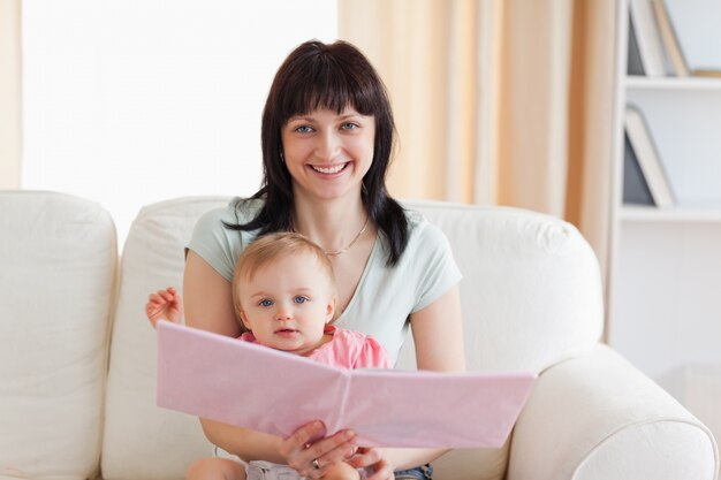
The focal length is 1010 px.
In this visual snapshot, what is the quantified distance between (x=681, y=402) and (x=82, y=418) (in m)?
1.78

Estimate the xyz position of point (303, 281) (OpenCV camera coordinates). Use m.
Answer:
(-0.09, 0.06, 1.58)

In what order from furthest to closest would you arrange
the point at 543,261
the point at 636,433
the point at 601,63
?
the point at 601,63 → the point at 543,261 → the point at 636,433

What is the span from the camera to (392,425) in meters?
1.38

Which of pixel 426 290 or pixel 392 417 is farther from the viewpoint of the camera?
pixel 426 290

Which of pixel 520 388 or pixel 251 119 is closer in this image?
pixel 520 388

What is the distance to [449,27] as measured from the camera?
2.93m

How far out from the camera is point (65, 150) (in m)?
3.01

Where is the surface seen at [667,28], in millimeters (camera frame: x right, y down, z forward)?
(862, -595, 2842)

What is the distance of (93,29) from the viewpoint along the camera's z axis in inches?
117

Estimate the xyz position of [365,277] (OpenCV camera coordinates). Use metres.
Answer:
(0.01, 0.07, 1.84)

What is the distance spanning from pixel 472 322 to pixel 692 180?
4.19 feet

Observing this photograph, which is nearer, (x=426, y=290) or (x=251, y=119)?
(x=426, y=290)

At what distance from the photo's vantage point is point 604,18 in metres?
2.83

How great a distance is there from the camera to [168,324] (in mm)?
1287

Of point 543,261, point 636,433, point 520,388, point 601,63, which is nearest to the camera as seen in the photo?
point 520,388

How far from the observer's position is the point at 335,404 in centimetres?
134

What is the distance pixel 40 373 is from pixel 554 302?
1.09 m

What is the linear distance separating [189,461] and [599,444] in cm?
86

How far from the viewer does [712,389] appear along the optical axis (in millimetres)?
2951

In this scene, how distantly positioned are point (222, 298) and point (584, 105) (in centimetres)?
158

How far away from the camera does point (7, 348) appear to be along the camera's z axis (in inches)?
83.0

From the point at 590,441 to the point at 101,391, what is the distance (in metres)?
1.05
